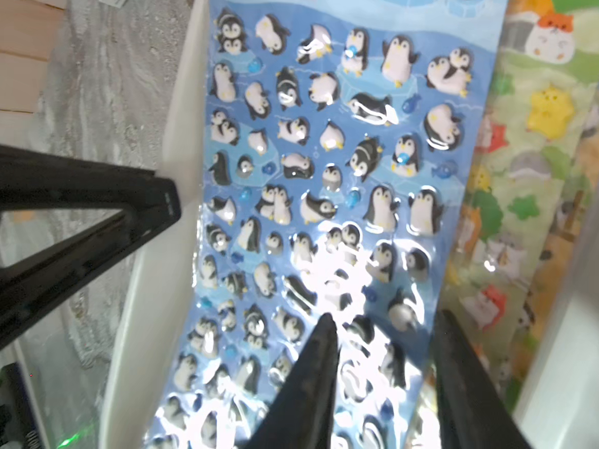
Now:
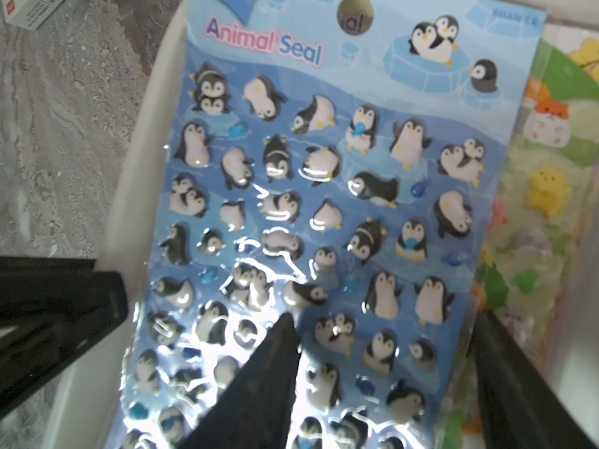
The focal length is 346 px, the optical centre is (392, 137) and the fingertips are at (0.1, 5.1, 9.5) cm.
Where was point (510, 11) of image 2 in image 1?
out of view
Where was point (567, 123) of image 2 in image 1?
[572, 36]
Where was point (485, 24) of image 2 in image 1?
out of view
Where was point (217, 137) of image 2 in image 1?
[240, 74]
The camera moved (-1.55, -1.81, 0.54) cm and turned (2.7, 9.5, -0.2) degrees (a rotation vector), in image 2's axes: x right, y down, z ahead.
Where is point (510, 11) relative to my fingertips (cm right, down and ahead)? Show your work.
Match in image 1: out of view, so can't triangulate
Depth ≈ 8.2 cm
Right of the camera ≈ 2.8 cm
Down from the camera ≈ -2.8 cm
From the fingertips = (right, down, depth) - fingertips = (2.8, -2.8, 8.2) - (0.1, 5.1, 9.5) = (2.7, -7.9, -1.3) cm
Would closing now pinch that exact spot? no
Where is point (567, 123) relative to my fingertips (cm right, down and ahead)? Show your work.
Match in image 1: (572, 36)
Lens distortion: small, but non-square pixels can throw off triangulation
Depth ≈ 8.3 cm
Right of the camera = (x - centre x) × depth / focal length = (567 - 392) × 8.3 / 346 = 4.2 cm
Down from the camera = (y - centre y) × depth / focal length = (123 - 137) × 8.3 / 346 = -0.3 cm
From the fingertips = (right, down, depth) - fingertips = (4.2, -0.3, 8.3) - (0.1, 5.1, 9.5) = (4.1, -5.4, -1.2) cm
Would closing now pinch that exact spot? no
